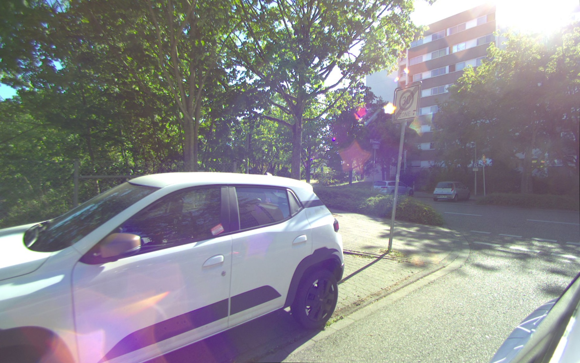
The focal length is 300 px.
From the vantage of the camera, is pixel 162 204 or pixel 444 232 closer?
pixel 162 204

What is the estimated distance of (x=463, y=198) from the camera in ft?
79.1

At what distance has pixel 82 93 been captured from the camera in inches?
324

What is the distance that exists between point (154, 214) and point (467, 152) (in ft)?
109

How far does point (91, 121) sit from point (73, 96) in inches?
103

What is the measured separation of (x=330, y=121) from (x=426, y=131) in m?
20.8

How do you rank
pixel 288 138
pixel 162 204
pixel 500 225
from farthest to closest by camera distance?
pixel 288 138 → pixel 500 225 → pixel 162 204

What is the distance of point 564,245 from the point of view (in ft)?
21.9

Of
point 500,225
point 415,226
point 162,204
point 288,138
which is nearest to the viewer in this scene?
point 162,204

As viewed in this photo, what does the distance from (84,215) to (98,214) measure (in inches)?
5.5

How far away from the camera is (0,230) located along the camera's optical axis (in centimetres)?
239

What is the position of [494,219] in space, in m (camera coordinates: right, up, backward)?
(7.52, -1.46, -10.85)

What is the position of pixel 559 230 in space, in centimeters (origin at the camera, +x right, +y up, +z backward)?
(789, -145, -864)

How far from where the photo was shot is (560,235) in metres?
7.87

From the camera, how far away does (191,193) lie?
2.27m

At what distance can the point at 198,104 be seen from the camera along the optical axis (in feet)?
22.5

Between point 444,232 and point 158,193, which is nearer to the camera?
point 158,193

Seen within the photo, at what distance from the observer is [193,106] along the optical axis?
6.59 meters

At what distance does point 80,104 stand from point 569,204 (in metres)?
23.0

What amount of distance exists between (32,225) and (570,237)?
35.3ft

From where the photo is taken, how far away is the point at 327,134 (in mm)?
35276

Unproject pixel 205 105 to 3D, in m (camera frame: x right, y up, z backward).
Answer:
(-2.01, 1.72, -7.44)

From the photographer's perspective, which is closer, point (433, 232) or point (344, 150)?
point (433, 232)
